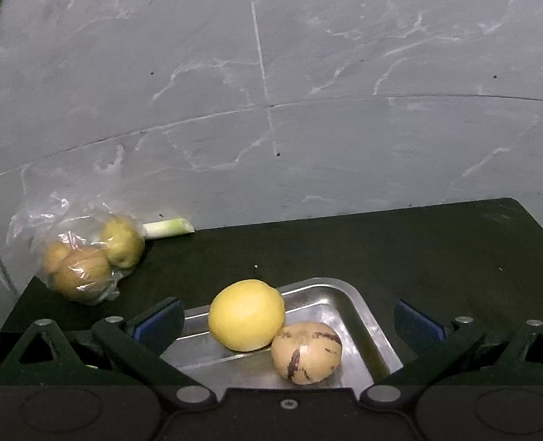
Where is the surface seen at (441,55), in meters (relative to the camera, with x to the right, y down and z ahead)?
(0.156, -0.153, 0.241)

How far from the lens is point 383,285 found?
26.2 cm

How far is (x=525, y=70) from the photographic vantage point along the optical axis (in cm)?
23.1

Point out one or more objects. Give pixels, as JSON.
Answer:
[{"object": "yellow fruit", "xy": [247, 315]}]

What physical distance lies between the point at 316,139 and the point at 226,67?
0.352 ft

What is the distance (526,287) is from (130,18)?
436 millimetres

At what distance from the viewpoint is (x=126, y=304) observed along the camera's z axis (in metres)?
0.288

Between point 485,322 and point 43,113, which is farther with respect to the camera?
point 43,113

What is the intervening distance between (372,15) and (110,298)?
0.361 meters

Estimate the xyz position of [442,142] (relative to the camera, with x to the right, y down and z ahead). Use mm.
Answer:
(171, -79, 285)

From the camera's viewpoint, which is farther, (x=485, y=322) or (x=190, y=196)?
(x=190, y=196)

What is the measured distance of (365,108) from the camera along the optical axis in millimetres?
277

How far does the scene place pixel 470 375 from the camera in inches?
2.14

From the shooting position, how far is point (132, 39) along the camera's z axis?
248 millimetres

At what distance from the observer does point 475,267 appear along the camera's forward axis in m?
0.254

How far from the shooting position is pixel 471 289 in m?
0.234

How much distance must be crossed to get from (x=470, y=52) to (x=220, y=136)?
0.259 metres

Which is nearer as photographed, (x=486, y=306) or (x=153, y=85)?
(x=486, y=306)
